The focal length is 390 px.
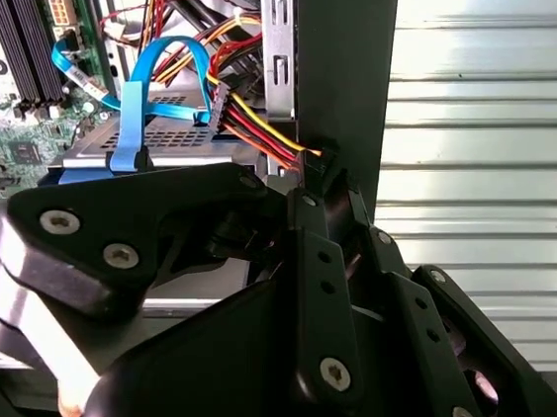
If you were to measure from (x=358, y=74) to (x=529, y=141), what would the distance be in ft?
0.885

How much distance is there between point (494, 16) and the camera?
288 millimetres

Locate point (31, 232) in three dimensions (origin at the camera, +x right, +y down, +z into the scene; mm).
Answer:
(-42, 4, 67)

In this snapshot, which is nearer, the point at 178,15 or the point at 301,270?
the point at 301,270

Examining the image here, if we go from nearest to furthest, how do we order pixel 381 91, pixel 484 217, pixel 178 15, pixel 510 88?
pixel 381 91 → pixel 178 15 → pixel 510 88 → pixel 484 217

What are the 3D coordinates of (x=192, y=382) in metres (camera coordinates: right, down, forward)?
(-0.013, 0.027, 0.061)

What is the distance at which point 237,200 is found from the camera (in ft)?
0.352

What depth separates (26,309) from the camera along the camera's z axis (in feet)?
0.235

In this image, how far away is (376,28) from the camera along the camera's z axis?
0.139 metres

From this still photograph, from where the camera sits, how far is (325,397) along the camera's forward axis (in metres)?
0.059

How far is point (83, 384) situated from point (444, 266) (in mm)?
410

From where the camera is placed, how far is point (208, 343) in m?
0.068

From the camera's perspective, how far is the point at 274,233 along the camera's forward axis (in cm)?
11.9

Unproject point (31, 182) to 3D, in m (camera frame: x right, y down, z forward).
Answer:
(-0.224, -0.024, 0.359)

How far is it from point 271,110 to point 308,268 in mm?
94

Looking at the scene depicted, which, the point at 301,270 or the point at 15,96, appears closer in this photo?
the point at 301,270

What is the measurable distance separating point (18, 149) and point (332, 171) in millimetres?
310

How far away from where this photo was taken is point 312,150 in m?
0.158

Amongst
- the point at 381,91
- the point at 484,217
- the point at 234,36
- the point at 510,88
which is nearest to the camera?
the point at 381,91

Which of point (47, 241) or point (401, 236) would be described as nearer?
point (47, 241)

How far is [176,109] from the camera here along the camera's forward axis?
253 millimetres

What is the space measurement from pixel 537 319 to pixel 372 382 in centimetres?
48.2

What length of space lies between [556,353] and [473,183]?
0.290m
